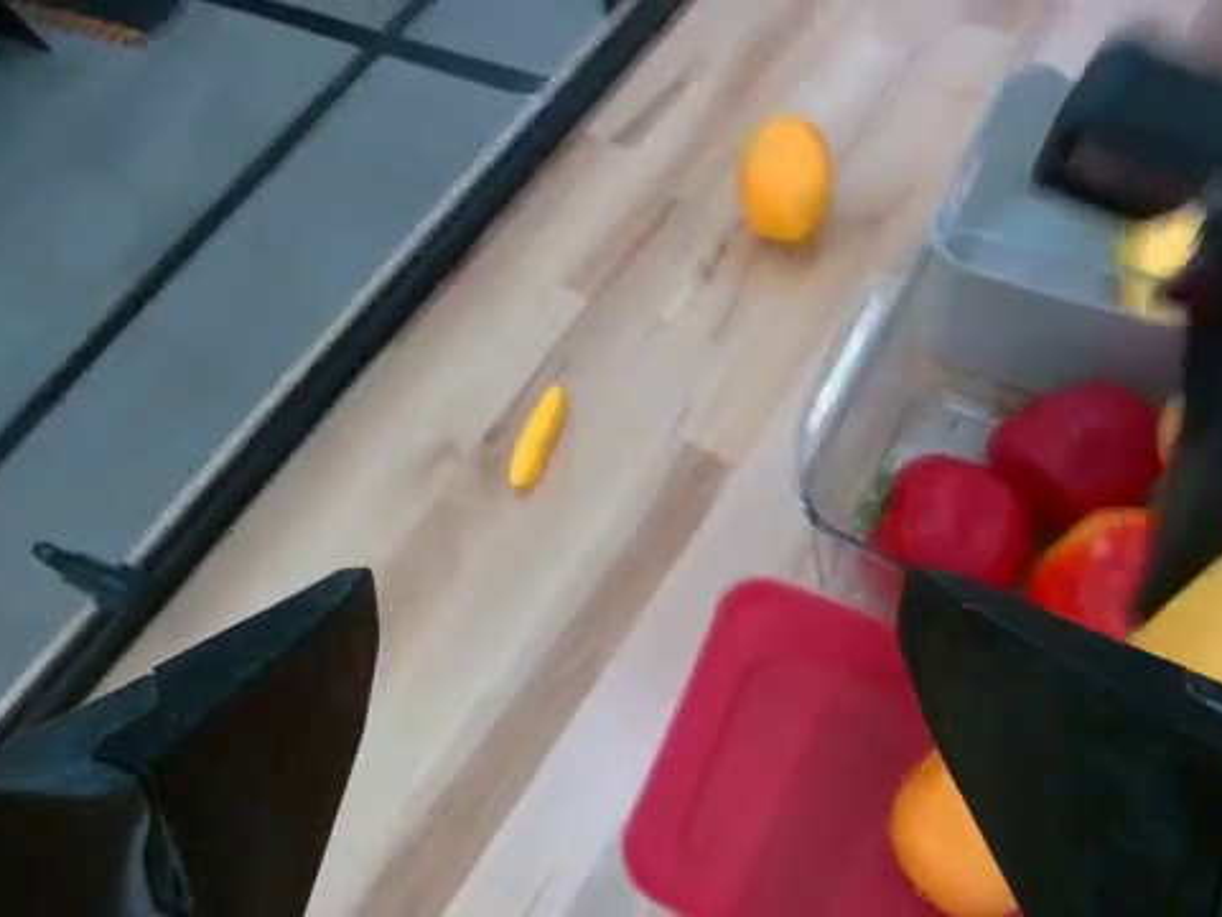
check: width of the orange oval fruit at pixel x=785, y=177 < 2cm? (yes/no)
Answer:
no
From end to end, how long is the orange oval fruit at pixel x=785, y=177? Round it. Tell me briefly.
Answer:
7cm or so.
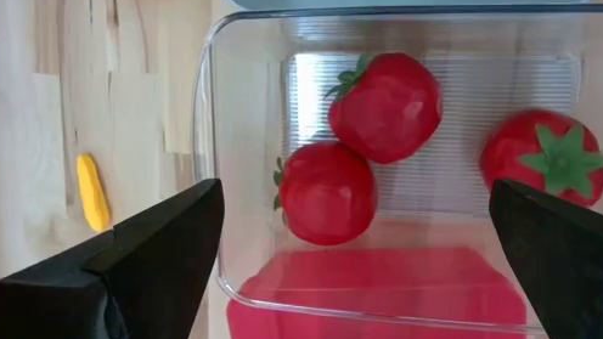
check: width of the red tomato at pixel x=385, y=107 < 15cm? (yes/no)
Answer:
yes
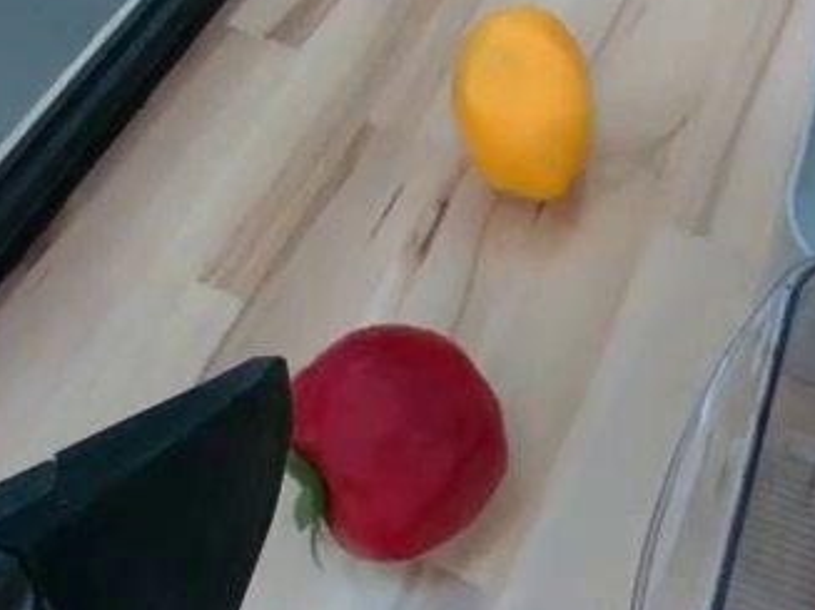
check: width of the orange fruit at pixel x=519, y=88 < 2.4cm? (yes/no)
Answer:
no
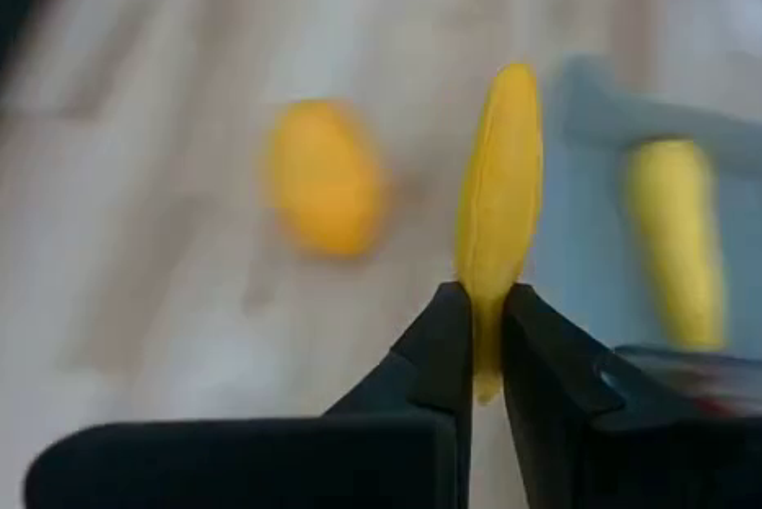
check: width of the smooth orange oval fruit at pixel x=324, y=174 < 3cm? (yes/no)
Answer:
no
